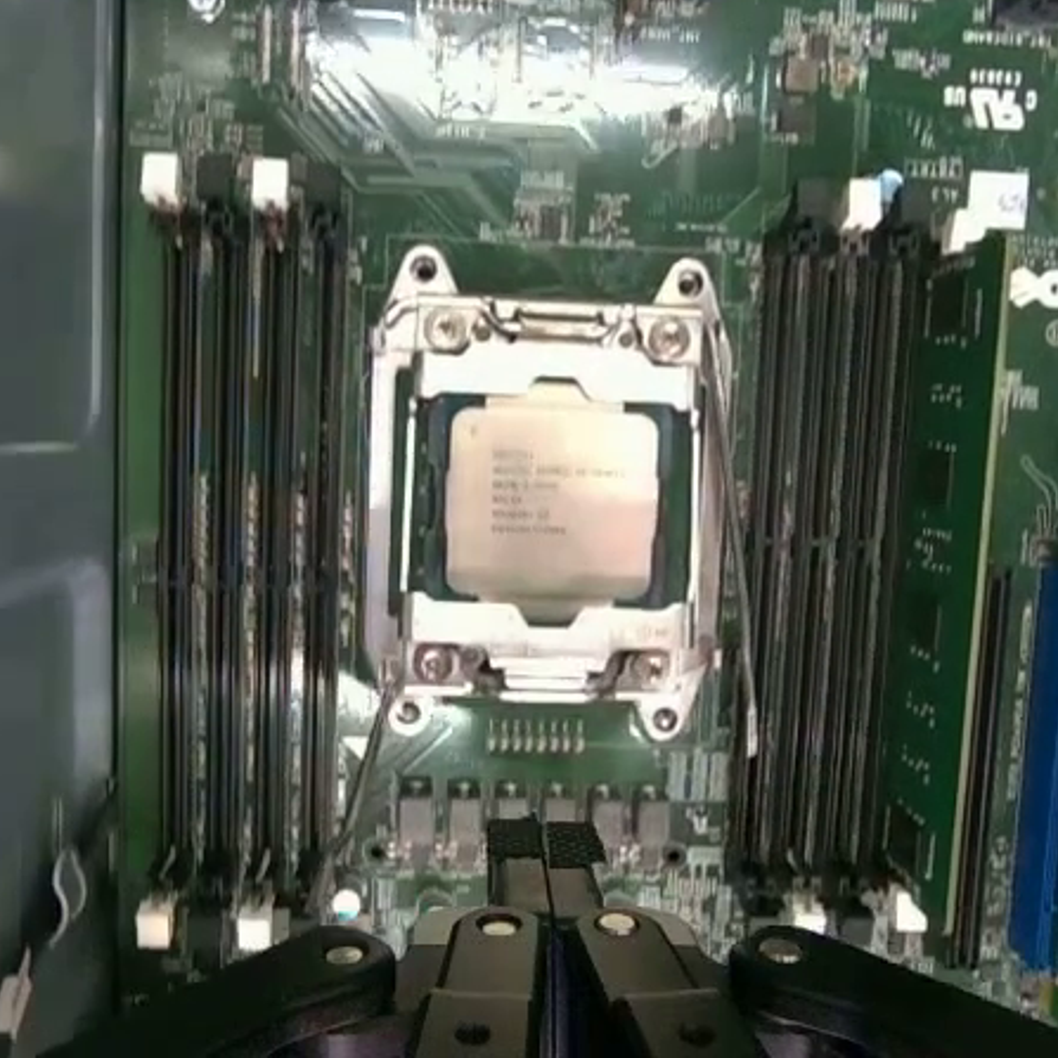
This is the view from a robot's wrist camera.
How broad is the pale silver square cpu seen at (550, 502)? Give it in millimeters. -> 45 mm.
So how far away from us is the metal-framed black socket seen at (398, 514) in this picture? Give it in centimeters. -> 19.9 cm.
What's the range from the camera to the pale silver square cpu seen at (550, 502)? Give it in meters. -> 0.196 m.
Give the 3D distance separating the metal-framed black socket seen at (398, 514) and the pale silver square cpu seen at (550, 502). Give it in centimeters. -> 3.2 cm.
